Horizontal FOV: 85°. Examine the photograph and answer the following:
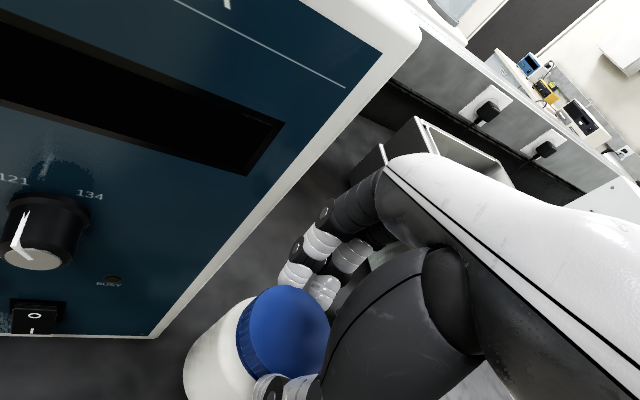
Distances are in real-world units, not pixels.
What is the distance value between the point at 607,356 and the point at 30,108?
0.482 ft

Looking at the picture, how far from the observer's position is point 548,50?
11.162ft

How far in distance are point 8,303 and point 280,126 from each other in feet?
0.632

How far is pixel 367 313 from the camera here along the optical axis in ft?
0.347

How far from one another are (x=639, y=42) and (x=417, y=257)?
3.740 meters

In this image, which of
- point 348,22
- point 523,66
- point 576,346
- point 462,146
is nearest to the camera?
point 576,346

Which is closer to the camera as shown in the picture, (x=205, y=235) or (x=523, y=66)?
(x=205, y=235)

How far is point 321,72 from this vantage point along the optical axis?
101mm

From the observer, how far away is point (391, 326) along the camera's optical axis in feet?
0.328

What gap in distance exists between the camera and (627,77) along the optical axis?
2809mm

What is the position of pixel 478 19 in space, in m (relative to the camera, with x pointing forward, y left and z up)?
(4.211, -1.925, 2.192)

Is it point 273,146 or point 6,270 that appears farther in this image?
point 6,270

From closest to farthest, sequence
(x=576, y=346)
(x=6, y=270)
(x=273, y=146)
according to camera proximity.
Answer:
(x=576, y=346), (x=273, y=146), (x=6, y=270)

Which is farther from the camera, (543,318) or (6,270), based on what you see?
(6,270)

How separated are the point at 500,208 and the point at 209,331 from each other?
8.91 inches

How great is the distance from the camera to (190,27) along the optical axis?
3.36 inches

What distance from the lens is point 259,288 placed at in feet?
1.214

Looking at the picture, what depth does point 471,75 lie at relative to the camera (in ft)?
2.211

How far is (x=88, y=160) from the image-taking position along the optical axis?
0.115 metres

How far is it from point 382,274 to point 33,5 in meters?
0.111

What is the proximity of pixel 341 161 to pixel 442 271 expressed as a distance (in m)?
0.510

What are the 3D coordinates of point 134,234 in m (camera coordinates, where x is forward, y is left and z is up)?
(0.154, 0.082, -0.015)

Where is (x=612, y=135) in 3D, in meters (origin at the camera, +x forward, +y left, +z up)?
(2.768, -2.335, 0.515)
